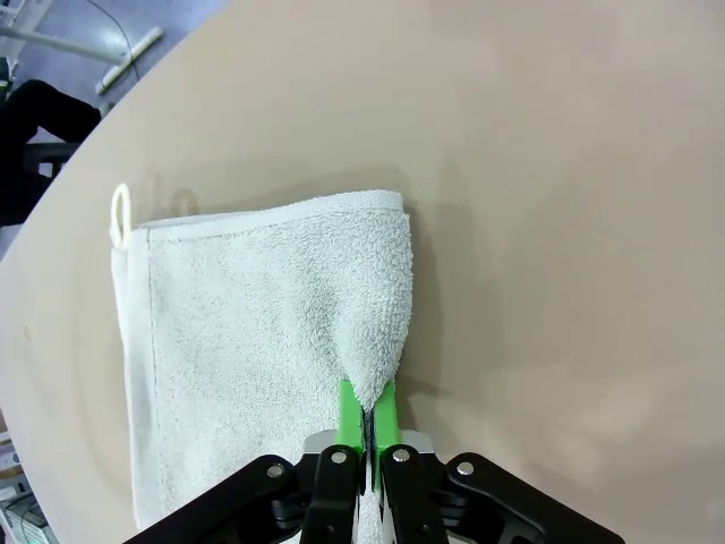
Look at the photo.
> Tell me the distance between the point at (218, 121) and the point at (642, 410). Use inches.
9.3 in.
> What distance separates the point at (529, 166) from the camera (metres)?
0.138 m.
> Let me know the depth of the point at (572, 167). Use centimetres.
13.2 cm.
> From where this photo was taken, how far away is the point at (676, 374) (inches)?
4.8 in.
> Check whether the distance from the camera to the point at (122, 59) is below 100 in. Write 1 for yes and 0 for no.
1
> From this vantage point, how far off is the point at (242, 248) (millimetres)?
164 mm.
